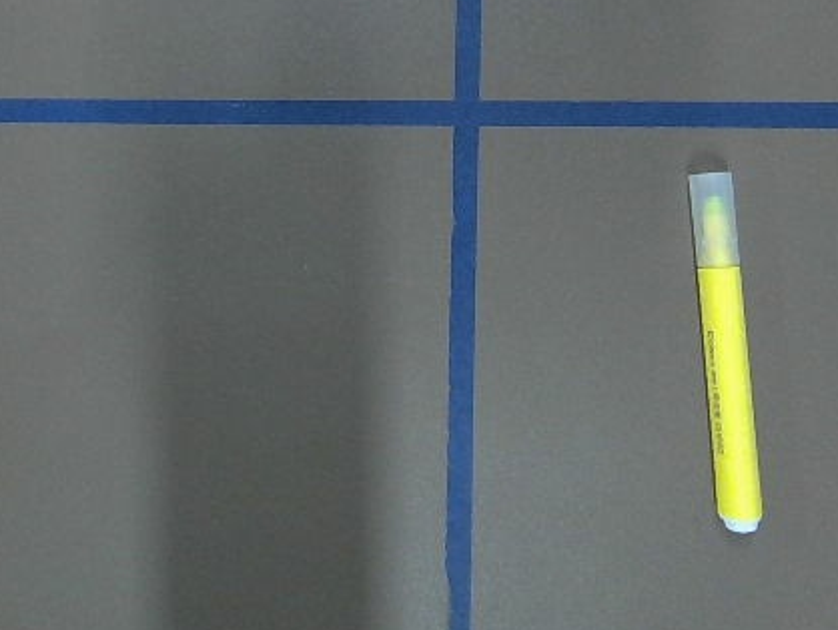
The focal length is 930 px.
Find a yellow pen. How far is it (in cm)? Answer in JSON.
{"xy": [728, 394], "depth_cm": 34.5}
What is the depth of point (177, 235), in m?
0.379
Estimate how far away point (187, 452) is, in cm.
37.7
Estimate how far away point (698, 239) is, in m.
0.353
